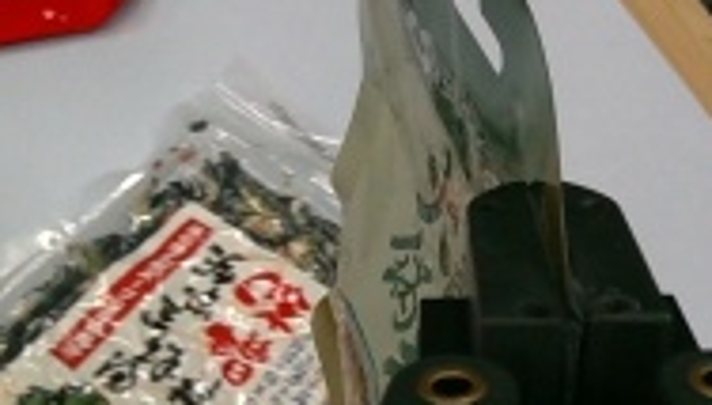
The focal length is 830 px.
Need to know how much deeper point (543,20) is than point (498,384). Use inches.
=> 15.8 in
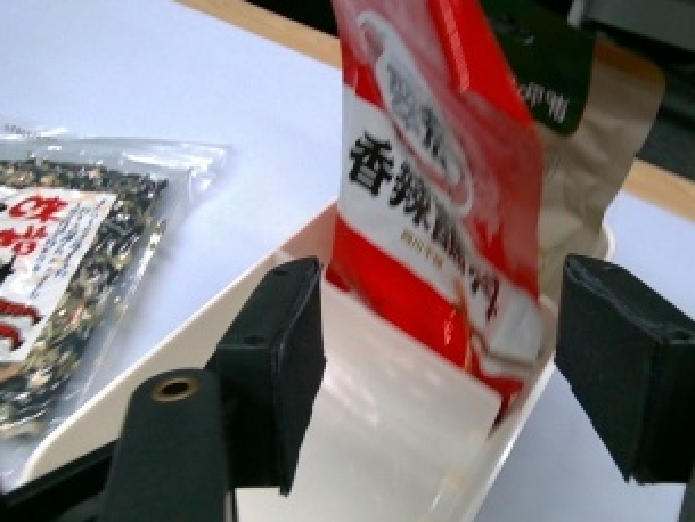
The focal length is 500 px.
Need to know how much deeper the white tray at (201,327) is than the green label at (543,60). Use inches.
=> 2.1 in
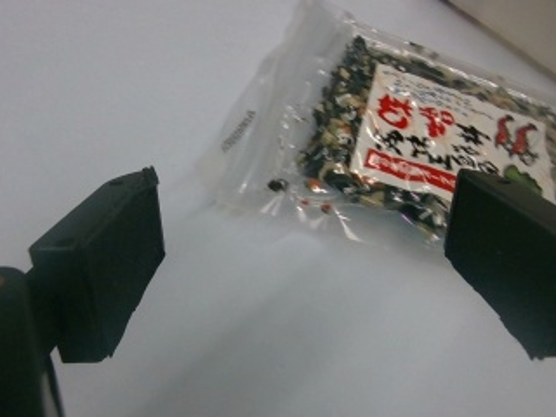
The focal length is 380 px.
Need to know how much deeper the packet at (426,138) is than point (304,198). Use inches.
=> 1.1 in
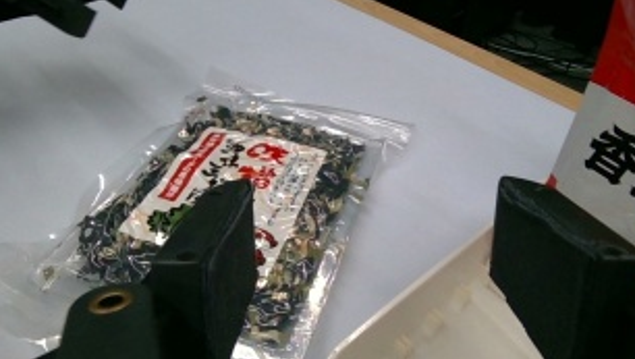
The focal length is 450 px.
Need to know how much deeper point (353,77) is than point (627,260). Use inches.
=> 15.2 in
